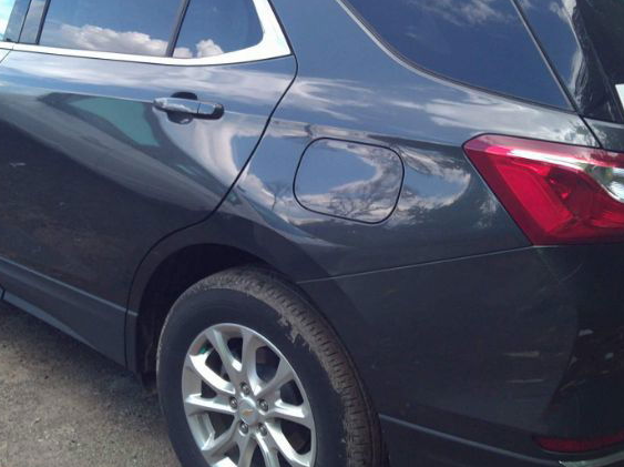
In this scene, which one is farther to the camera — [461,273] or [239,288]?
[239,288]

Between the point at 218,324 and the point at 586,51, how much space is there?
1229 millimetres

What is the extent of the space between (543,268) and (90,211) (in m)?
1.53

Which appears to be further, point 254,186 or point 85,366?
point 85,366

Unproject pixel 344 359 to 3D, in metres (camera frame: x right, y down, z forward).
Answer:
(0.08, 0.32, 2.39)

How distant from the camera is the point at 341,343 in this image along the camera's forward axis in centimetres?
239

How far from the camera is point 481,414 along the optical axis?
7.17 ft

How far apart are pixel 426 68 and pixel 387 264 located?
19.4 inches

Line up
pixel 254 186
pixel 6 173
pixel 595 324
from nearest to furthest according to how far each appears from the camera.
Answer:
pixel 595 324 → pixel 254 186 → pixel 6 173

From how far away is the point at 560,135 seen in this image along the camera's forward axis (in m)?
2.06

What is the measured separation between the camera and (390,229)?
2.21 metres

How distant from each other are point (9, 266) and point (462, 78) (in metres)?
1.97

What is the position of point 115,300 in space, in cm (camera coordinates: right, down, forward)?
(-63, 21, 300)

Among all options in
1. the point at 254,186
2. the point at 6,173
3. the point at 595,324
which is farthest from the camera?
the point at 6,173

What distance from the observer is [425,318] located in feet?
7.23

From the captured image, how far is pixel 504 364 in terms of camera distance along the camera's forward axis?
212 centimetres

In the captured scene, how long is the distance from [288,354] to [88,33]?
139cm

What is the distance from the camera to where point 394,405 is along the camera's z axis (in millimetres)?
2318

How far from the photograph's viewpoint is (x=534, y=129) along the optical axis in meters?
2.08

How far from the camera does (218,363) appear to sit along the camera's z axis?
2.74 metres

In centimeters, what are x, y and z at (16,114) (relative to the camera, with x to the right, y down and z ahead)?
(-103, -41, 319)

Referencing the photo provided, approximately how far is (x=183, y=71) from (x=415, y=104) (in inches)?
32.9
